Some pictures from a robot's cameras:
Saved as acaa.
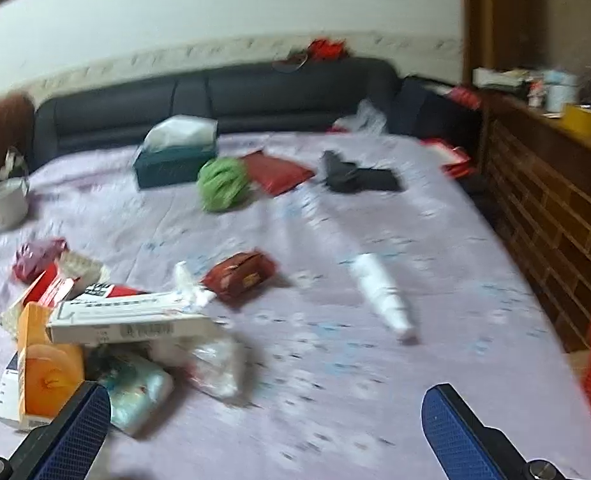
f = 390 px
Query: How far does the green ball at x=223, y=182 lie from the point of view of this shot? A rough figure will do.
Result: Looks like 0.52m.
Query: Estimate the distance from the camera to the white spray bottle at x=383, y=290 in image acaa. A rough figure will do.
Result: Depth: 0.33m.
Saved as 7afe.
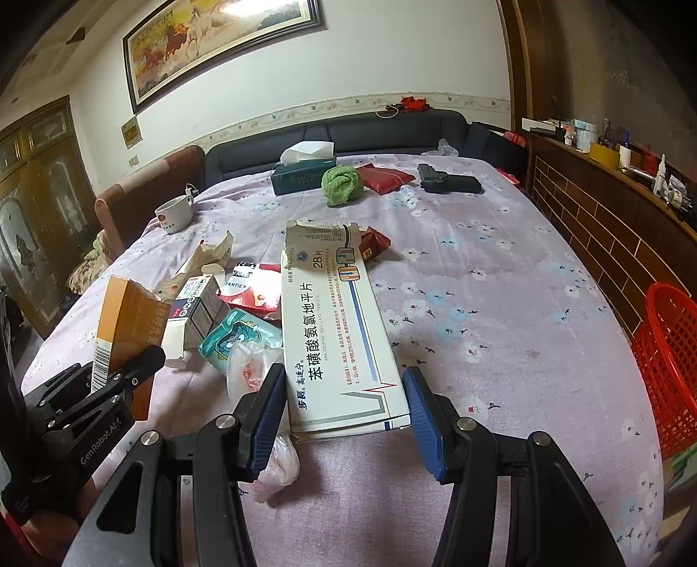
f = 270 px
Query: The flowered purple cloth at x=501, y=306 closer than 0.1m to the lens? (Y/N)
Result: N
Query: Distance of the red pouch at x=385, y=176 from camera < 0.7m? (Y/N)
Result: Y
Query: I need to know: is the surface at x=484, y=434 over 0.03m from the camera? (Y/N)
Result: Y
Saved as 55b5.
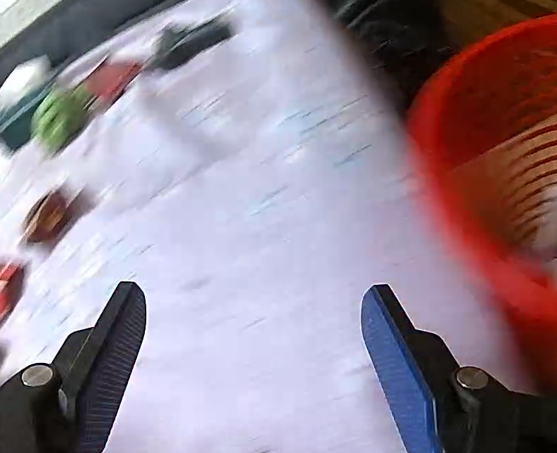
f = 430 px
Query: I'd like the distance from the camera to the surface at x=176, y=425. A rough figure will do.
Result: It's roughly 0.19m from the lens.
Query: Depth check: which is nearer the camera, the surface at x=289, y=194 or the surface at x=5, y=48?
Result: I'd say the surface at x=289, y=194.
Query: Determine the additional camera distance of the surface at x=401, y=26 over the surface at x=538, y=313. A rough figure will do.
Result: Approximately 0.83m.
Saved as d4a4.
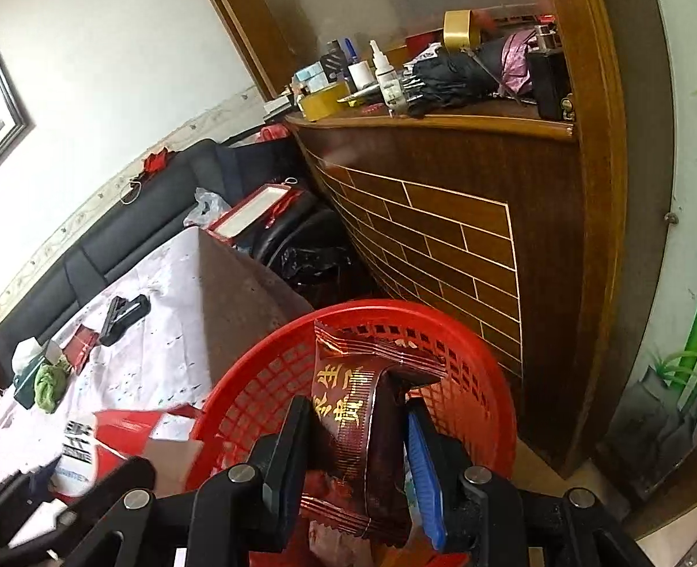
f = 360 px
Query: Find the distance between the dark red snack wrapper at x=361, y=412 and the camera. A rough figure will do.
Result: That's 0.10m.
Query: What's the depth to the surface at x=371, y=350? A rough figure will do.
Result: 0.12m.
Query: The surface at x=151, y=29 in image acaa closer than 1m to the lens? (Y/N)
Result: N
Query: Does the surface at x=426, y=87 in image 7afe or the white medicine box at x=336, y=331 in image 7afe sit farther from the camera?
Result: The surface at x=426, y=87 in image 7afe is more distant.
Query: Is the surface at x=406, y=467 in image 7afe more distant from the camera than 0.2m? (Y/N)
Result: N
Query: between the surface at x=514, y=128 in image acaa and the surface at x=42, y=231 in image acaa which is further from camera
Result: The surface at x=514, y=128 in image acaa is more distant.
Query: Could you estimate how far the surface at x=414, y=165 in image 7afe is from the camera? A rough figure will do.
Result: Somewhere near 0.56m.
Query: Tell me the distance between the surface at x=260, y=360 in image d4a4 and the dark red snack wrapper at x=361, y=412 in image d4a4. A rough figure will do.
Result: About 0.17m, straight-line.
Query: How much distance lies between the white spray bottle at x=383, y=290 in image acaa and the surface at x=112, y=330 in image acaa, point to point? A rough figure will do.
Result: Roughly 0.22m.
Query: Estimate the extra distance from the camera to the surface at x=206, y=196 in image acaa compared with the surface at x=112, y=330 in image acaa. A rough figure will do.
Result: About 0.29m.
